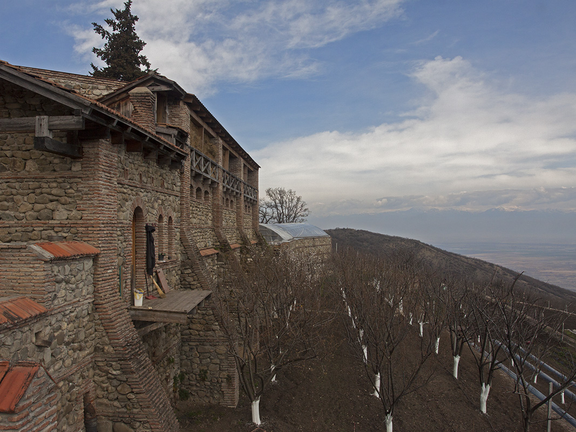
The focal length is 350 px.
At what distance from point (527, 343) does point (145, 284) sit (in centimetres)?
1439

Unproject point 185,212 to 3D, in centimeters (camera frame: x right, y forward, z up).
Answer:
(-368, 1253, 12)

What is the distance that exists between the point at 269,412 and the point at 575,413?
41.7 ft

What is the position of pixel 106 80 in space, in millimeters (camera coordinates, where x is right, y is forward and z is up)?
(-7125, 13556, 5290)

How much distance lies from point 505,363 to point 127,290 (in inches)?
830

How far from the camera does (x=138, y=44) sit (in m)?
23.9

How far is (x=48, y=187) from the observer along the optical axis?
691 cm

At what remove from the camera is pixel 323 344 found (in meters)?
16.2

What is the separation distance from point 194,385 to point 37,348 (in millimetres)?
7206

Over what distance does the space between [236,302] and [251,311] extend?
85.0 inches

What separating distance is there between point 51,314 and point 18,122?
3751 mm

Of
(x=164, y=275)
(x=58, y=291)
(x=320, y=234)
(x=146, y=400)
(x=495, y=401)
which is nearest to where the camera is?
(x=58, y=291)

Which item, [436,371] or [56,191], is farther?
[436,371]

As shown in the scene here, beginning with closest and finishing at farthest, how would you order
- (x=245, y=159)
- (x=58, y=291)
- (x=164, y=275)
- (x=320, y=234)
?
(x=58, y=291) → (x=164, y=275) → (x=245, y=159) → (x=320, y=234)

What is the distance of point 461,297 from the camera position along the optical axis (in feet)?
53.6

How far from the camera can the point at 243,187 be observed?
2343 centimetres

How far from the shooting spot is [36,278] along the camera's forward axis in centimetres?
584

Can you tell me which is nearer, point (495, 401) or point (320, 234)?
point (495, 401)

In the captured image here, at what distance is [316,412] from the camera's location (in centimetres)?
1283

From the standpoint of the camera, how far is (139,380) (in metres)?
7.24

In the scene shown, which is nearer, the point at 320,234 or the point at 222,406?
the point at 222,406

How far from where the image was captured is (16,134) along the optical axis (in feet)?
22.8

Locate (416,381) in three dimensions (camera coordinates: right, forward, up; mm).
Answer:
(5599, 15402, -7225)
